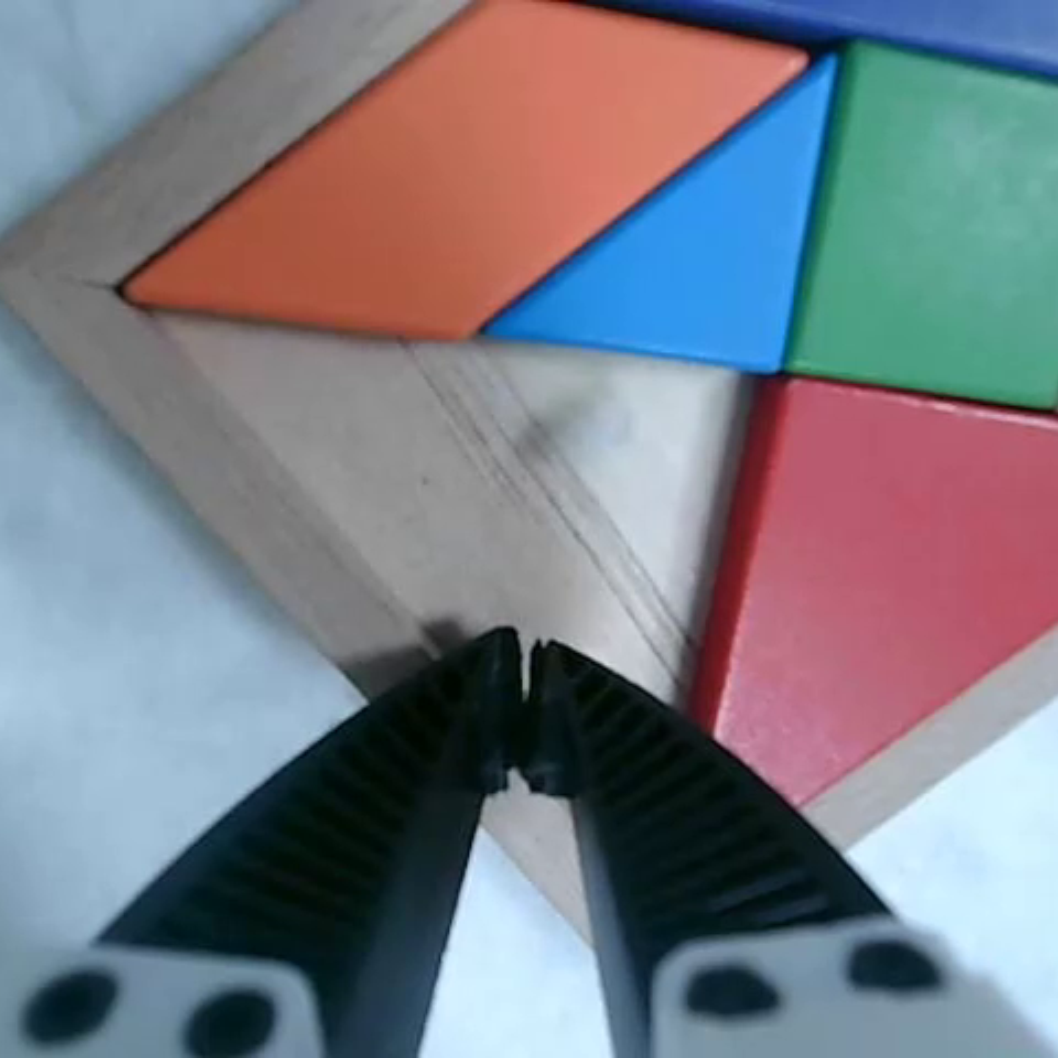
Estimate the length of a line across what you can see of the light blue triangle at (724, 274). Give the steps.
True span ≈ 2.4 cm
Edges: (659, 192), (784, 349)
Span in pixels = sqrt((784 - 659)^2 + (349 - 192)^2) = 201 px
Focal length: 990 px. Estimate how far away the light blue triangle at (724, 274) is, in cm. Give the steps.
Depth = focal length * true span / span in pixels = 990 * 2.4 / 201 = 11.8 cm
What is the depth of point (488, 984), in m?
0.143
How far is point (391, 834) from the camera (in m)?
0.090
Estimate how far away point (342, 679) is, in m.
0.125
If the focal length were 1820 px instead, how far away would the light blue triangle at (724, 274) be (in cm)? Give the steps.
Depth = focal length * true span / span in pixels = 1820 * 2.4 / 201 = 21.7 cm
